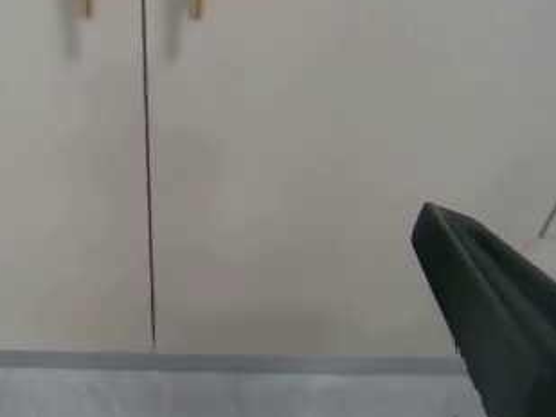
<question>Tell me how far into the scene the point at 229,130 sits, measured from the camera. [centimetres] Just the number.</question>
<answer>50.5</answer>
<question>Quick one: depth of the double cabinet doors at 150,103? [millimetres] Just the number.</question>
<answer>478</answer>
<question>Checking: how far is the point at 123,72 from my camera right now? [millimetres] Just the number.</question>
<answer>458</answer>
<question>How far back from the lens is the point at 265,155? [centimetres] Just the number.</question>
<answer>52.6</answer>
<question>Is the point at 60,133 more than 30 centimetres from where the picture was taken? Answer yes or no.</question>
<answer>yes</answer>
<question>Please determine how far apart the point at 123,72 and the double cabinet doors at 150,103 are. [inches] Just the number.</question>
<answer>1.3</answer>
